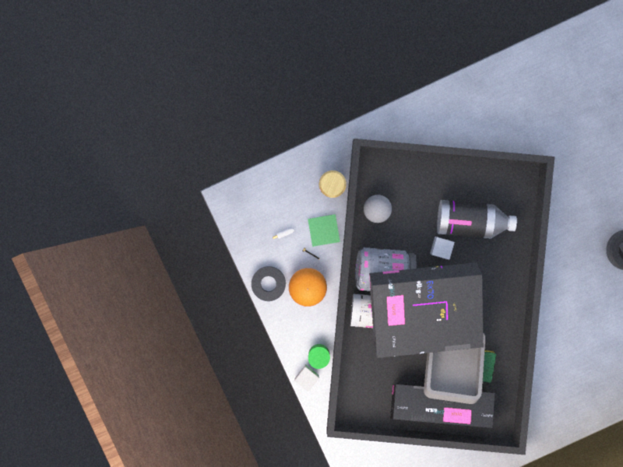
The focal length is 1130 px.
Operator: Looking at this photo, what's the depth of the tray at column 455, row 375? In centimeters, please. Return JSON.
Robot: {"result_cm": 227}
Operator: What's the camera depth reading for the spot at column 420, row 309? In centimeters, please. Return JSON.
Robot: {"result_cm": 218}
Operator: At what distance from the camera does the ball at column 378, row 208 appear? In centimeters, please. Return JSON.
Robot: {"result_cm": 226}
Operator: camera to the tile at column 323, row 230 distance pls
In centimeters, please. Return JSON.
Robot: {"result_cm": 231}
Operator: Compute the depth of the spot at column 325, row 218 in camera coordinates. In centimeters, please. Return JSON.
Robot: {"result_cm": 231}
